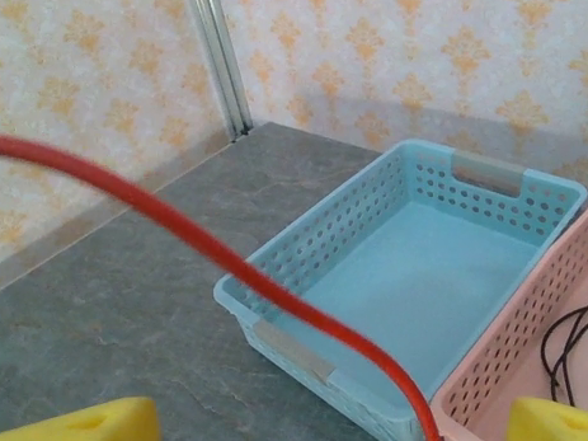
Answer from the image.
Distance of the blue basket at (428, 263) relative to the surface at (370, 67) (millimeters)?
about 284 millimeters
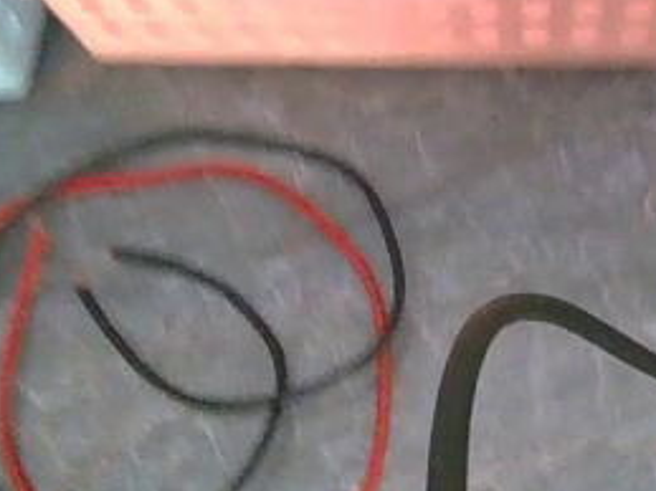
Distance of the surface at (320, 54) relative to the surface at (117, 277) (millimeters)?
about 93 millimeters
